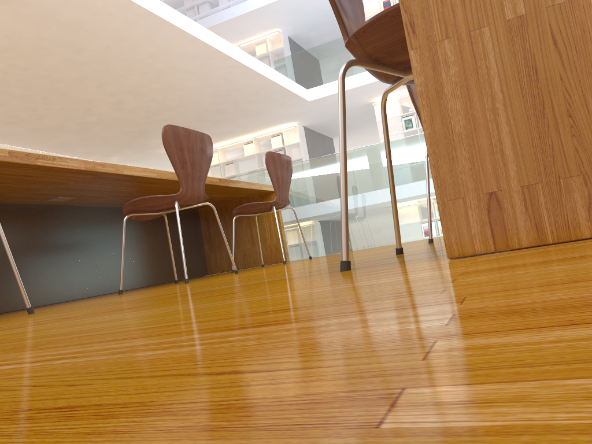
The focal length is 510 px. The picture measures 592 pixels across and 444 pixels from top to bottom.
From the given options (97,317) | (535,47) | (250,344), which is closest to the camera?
(250,344)

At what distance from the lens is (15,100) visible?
746cm

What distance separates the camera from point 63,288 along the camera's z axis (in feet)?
9.54

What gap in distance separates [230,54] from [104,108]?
2557 mm

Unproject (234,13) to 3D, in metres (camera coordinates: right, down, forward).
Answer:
(-1.19, -4.01, 9.88)

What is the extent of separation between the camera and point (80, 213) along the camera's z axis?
10.2 feet

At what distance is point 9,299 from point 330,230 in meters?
2.22

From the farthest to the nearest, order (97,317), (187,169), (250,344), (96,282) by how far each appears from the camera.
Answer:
(96,282) → (187,169) → (97,317) → (250,344)

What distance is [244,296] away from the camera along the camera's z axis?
59 cm

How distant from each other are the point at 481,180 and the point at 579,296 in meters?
0.42

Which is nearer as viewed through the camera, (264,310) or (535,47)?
(264,310)

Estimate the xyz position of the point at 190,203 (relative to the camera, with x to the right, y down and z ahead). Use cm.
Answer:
(-49, -8, 239)

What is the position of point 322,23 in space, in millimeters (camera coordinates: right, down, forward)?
(553, -4177, 10784)

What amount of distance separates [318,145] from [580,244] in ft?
36.9

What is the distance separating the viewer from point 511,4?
1.97 feet

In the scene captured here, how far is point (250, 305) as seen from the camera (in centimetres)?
46

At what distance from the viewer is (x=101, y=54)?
21.8 ft

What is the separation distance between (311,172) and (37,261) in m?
2.06

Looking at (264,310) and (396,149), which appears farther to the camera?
(396,149)

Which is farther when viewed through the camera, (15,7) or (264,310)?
(15,7)

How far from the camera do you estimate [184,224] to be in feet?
13.3

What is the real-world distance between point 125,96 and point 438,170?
8.13m

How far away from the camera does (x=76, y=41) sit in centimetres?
624
